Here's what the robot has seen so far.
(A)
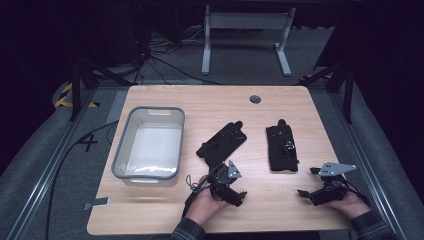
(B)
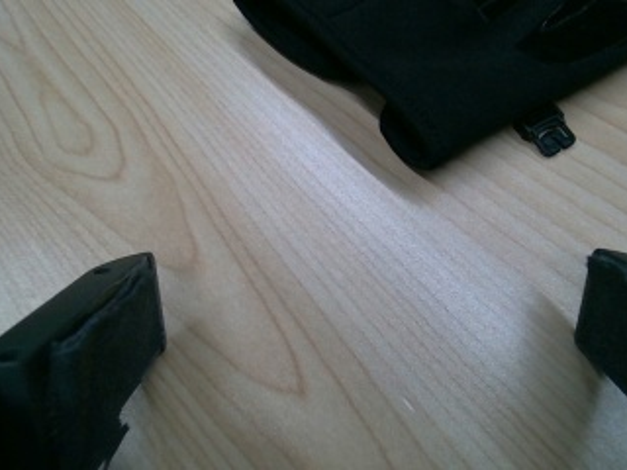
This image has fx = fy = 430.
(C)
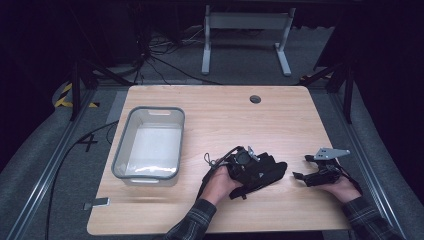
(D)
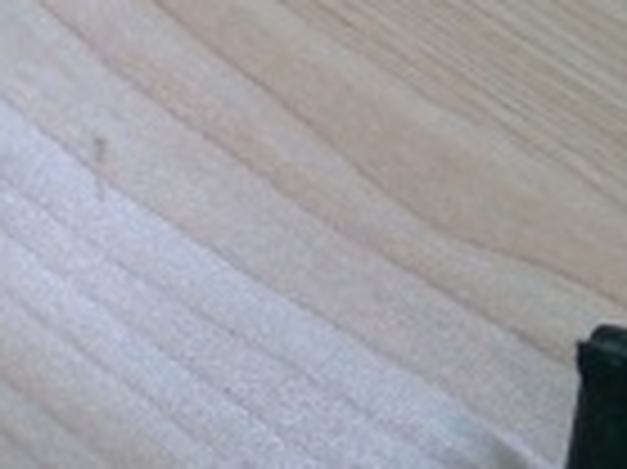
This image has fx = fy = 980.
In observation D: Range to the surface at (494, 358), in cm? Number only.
11.9
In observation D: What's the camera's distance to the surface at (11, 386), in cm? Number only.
10.4
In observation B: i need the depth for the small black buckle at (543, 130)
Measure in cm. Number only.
11.8
